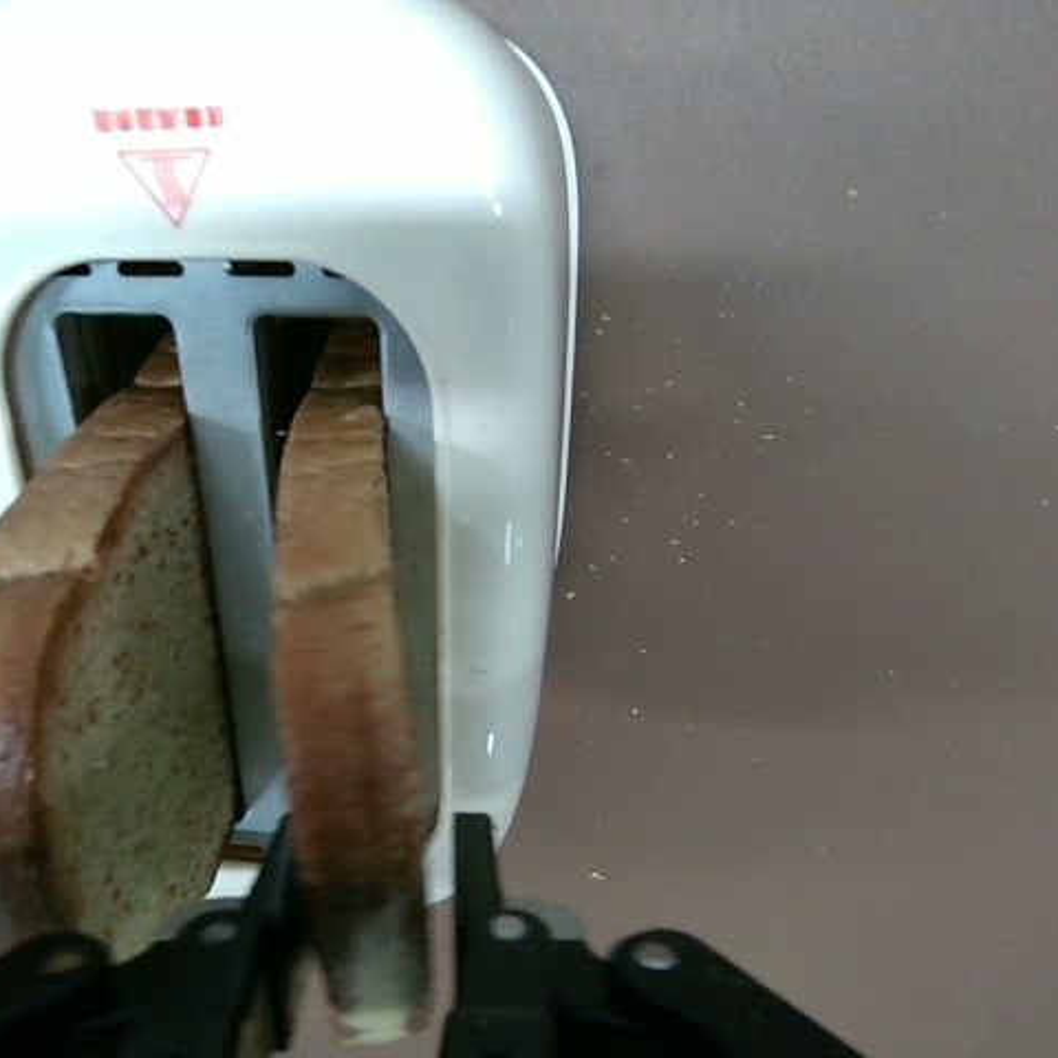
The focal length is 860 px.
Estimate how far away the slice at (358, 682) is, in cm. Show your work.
Real span ~ 1.8 cm
Edges: (276, 691), (404, 678)
Apparent span = sqrt((404 - 276)**2 + (691 - 678)**2) = 129 px
Distance from the camera = focal length * real span / apparent span = 860 * 1.8 / 129 = 12.0 cm
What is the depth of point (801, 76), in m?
0.27
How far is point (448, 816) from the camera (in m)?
0.20
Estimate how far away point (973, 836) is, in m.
0.38
